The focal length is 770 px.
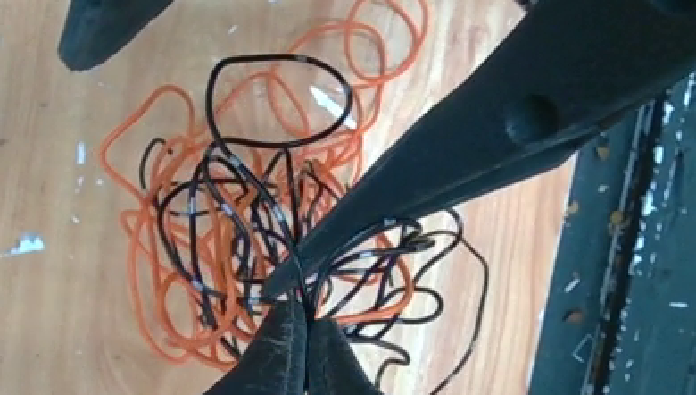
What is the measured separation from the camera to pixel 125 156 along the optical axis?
0.309m

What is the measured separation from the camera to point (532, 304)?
352 millimetres

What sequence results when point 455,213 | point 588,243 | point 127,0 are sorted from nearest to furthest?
point 127,0, point 455,213, point 588,243

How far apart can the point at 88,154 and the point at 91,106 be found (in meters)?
0.019

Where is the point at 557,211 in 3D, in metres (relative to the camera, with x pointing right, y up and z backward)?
(0.094, -0.007, -0.352)

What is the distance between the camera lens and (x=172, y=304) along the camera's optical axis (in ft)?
1.037

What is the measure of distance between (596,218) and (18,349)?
0.858 ft

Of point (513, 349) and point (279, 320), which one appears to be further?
point (513, 349)

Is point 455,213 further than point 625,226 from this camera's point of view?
No

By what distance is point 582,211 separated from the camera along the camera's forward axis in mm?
364

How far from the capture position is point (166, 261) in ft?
1.031

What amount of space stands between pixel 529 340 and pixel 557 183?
0.237 feet

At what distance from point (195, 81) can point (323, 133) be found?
0.057 m

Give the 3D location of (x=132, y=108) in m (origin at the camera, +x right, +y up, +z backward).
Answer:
(-0.087, 0.036, -0.309)

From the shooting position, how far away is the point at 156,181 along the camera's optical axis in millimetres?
311

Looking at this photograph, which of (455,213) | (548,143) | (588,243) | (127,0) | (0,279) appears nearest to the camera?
(548,143)

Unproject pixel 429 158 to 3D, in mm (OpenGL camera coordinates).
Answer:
(14, 7, -135)

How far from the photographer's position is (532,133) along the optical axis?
4.81 inches

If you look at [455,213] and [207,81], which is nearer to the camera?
[207,81]

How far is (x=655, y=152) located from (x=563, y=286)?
0.075 meters

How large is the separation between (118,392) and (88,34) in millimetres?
189

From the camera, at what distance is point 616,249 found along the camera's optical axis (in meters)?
0.365

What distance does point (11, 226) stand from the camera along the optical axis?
0.300 m
